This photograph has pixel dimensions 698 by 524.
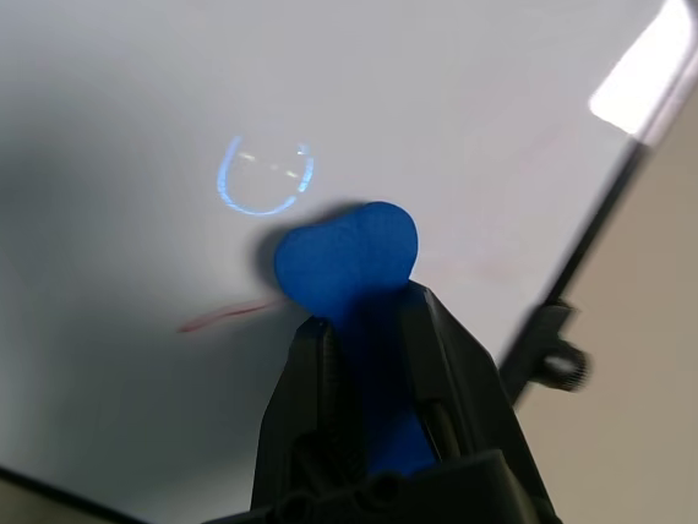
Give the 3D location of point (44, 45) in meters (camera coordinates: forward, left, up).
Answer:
(0.128, 0.080, 0.057)

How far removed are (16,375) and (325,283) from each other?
4.14 inches

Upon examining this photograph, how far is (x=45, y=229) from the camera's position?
0.457 feet

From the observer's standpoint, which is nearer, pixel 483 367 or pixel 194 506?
pixel 483 367

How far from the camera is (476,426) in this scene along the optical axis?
0.083 meters

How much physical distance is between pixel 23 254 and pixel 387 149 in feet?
0.366

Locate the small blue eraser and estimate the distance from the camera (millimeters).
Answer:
(343, 257), 125 millimeters

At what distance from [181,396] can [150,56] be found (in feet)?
0.341

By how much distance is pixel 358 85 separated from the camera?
0.142 meters

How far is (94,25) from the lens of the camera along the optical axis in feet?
0.421

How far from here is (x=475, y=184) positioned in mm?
156

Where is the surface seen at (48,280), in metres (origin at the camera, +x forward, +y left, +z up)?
(0.143, 0.089, -0.006)

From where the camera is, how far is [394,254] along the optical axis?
0.125m

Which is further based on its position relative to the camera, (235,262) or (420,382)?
(235,262)

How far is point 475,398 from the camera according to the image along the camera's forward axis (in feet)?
0.292

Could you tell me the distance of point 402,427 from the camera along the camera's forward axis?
0.128 metres

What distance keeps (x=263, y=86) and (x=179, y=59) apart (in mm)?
24
